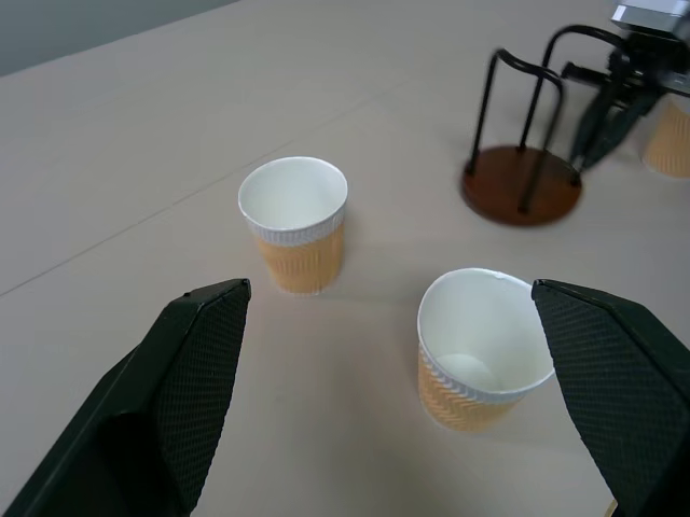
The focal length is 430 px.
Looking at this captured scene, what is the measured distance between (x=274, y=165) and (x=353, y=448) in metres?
0.198

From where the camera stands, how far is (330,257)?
303 millimetres

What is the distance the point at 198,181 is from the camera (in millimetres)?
430

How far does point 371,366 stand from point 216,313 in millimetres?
228

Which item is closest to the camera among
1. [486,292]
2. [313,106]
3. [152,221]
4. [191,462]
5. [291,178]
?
[191,462]

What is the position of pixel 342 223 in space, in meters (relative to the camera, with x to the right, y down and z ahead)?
(-0.002, -0.025, 0.289)

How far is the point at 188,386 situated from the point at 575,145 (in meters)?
0.369

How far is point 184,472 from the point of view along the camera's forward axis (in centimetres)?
6.8

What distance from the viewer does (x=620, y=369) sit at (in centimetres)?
7.1

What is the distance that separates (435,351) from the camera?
27.4 cm

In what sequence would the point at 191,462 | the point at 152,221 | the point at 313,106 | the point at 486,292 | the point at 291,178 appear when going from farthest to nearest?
the point at 313,106 > the point at 152,221 > the point at 291,178 > the point at 486,292 > the point at 191,462

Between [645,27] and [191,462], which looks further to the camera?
[645,27]

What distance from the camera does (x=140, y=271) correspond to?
35.7 cm

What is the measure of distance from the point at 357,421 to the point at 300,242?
120 mm

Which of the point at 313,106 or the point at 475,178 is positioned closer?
the point at 475,178

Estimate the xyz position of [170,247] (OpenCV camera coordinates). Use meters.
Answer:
(-0.154, -0.011, 0.373)

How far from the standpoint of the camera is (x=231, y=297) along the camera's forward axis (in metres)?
0.090

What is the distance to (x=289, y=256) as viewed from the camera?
0.278 metres

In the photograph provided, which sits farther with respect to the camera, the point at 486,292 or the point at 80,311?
the point at 80,311

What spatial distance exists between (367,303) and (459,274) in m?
0.112

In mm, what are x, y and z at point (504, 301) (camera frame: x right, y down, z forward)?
(88, 23, 235)

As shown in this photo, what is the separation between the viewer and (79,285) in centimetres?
35.2
